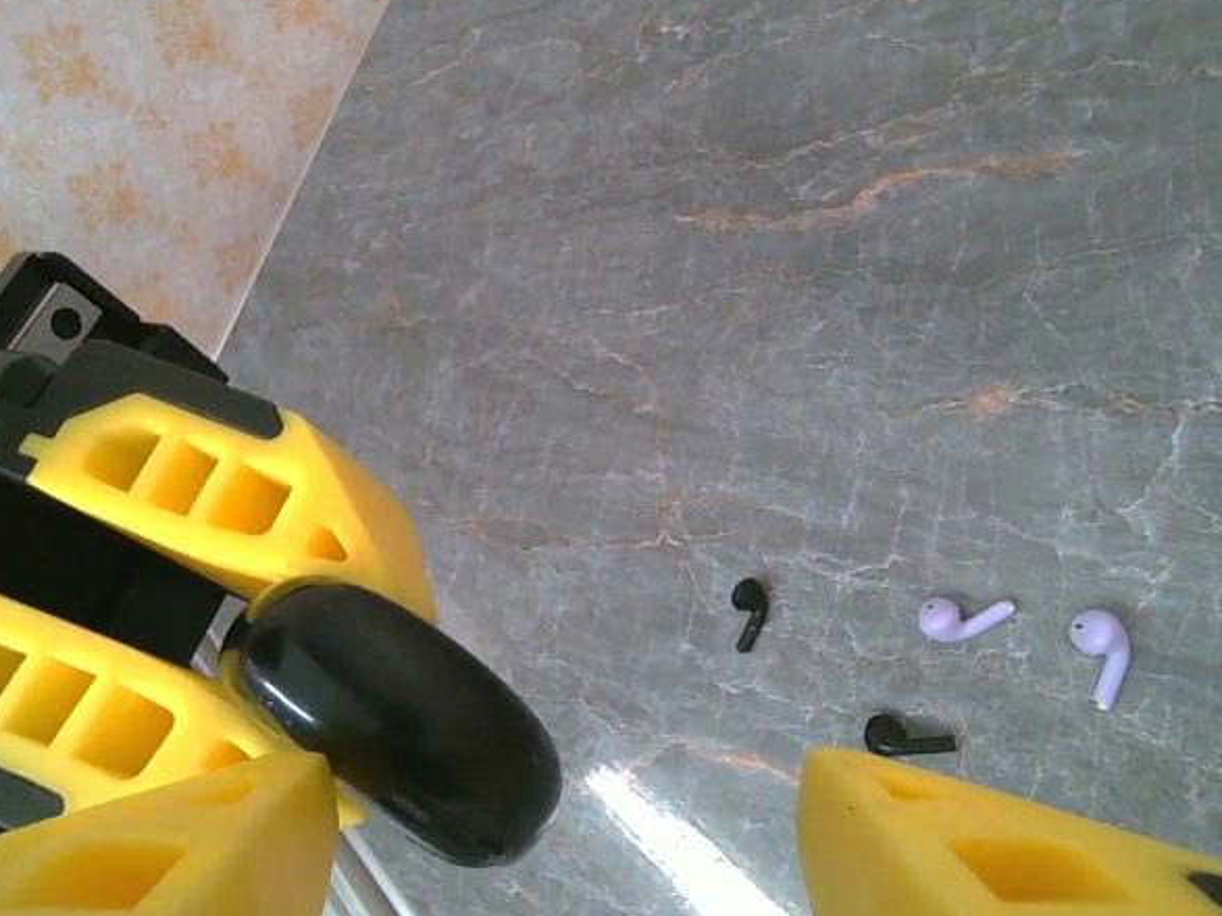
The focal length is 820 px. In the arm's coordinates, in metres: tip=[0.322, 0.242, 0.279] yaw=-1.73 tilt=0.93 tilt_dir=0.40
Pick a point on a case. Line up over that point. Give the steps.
Case: at (402, 715)
Where the gripper would land: (978, 740)
Error right in the image ≈ -0.017 m
Error up in the image ≈ 0.007 m
Image right, in the arm's axes = (cos(yaw), sin(yaw)) = (cos(-1.73), sin(-1.73)) = (-0.159, -0.987)
Image up, in the arm's axes = (-sin(yaw), cos(yaw)) = (0.987, -0.159)
Move = error right × image right + error up × image up = -0.017 × (-0.159, -0.987) + 0.007 × (0.987, -0.159) = (0.010, 0.016) m
Target = tip + move = (0.322, 0.242) + (0.010, 0.016) = (0.332, 0.258) m
Length of the move = √(0.010² + 0.016²) = 0.019 m
Already lined up (within 0.02 m)? 0.019 < 0.02, so yes
